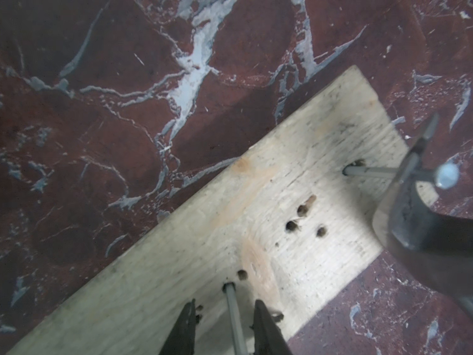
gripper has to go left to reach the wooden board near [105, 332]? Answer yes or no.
Yes.
